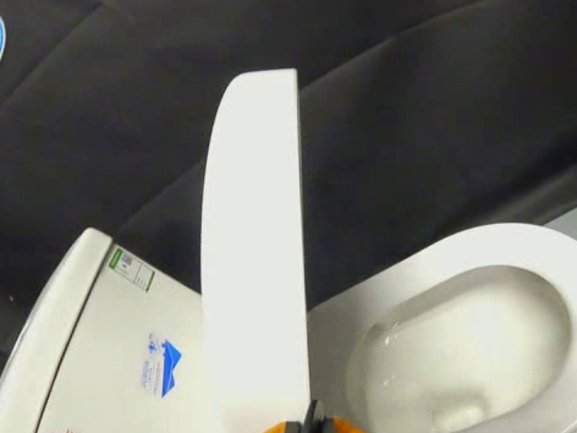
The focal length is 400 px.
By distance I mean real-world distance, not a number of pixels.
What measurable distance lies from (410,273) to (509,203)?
0.508 m

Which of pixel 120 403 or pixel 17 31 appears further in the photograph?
pixel 17 31

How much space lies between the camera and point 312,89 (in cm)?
64.9

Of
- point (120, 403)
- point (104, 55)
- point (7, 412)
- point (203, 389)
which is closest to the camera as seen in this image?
point (7, 412)

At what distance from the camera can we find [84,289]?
0.415 meters

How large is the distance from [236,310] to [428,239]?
779mm

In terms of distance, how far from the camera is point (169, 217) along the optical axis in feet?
2.480

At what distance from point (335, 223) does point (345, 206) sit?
4.7 centimetres

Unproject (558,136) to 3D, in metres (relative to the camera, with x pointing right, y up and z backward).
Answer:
(0.581, 0.226, -0.723)

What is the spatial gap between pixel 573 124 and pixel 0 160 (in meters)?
1.186

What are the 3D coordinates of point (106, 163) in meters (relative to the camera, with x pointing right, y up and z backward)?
(-0.330, 0.120, -0.677)

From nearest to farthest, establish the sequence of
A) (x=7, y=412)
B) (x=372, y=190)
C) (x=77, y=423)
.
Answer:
(x=7, y=412) → (x=77, y=423) → (x=372, y=190)

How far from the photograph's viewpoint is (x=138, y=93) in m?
0.615

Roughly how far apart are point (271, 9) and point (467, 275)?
1.745 ft

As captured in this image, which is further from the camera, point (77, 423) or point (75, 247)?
point (75, 247)

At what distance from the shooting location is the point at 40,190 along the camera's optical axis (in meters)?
0.682

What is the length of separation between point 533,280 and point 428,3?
538mm

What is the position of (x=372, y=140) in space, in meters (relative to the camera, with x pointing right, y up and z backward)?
(0.149, 0.162, -0.708)

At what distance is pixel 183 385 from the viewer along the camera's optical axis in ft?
1.420

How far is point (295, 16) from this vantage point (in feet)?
1.877

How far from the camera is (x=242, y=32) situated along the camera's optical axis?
0.580 metres

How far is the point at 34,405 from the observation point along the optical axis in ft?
0.891

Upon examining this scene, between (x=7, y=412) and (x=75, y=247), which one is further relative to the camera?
(x=75, y=247)
